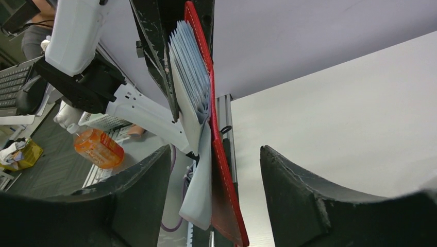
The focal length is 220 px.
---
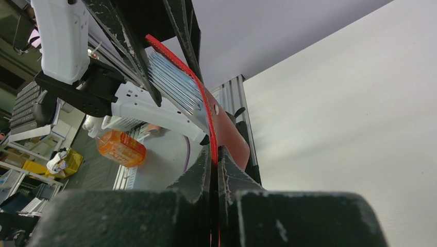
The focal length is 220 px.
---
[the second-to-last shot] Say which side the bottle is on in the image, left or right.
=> Left.
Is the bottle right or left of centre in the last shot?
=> Left.
